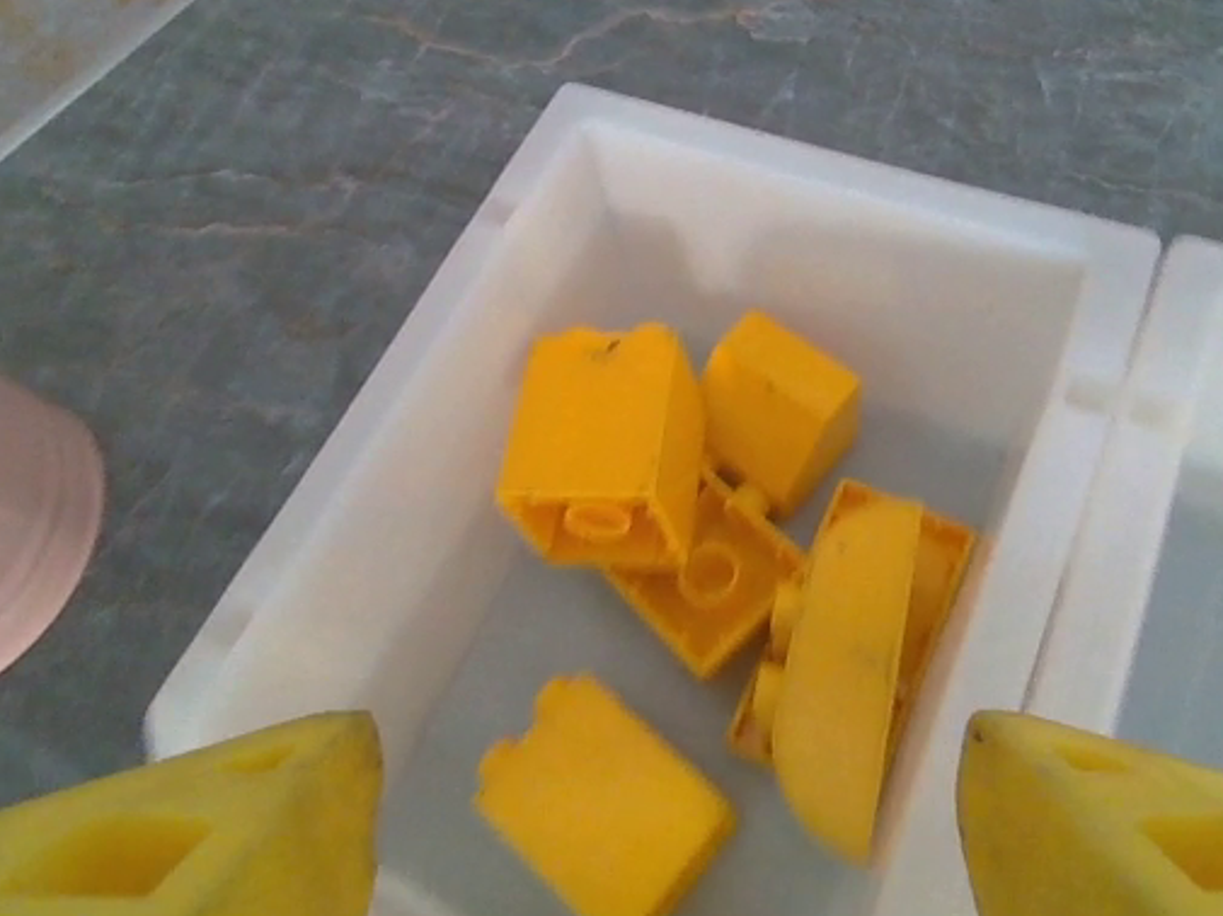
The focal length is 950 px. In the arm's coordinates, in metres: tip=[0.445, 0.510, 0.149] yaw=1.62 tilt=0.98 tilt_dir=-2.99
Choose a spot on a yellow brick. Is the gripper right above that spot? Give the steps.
Yellow brick: pixel (781, 396)
Going straight down, the gripper lands at: (755, 853)
Offset right in the image: about 0.012 m
Offset up in the image: about 0.088 m
Image right, in the arm's axes = (cos(yaw), sin(yaw)) = (cos(1.62), sin(1.62)) = (-0.049, 0.999)
Image up, in the arm's axes = (-sin(yaw), cos(yaw)) = (-0.999, -0.049)
Move = offset right * image right + offset up * image up = 0.012 * (-0.049, 0.999) + 0.088 * (-0.999, -0.049) = (-0.088, 0.008) m
Target = tip + move = (0.445, 0.510) + (-0.088, 0.008) = (0.357, 0.518) m
Distance to move = sqrt((-0.088)^2 + 0.008^2) = 0.088 m
Lined up (within 0.02 m)? 0.088 >= 0.02, so no
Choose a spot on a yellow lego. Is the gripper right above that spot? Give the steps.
Yellow lego: pixel (592, 798)
Going straight down, the gripper lands at: (755, 853)
Offset right in the image: about -0.028 m
Offset up in the image: about 0.007 m
Image right, in the arm's axes = (cos(yaw), sin(yaw)) = (cos(1.62), sin(1.62)) = (-0.049, 0.999)
Image up, in the arm's axes = (-sin(yaw), cos(yaw)) = (-0.999, -0.049)
Move = offset right * image right + offset up * image up = -0.028 * (-0.049, 0.999) + 0.007 * (-0.999, -0.049) = (-0.006, -0.028) m
Target = tip + move = (0.445, 0.510) + (-0.006, -0.028) = (0.439, 0.482) m
Distance to move = sqrt((-0.006)^2 + (-0.028)^2) = 0.029 m
Lined up (within 0.02 m)? 0.029 >= 0.02, so no
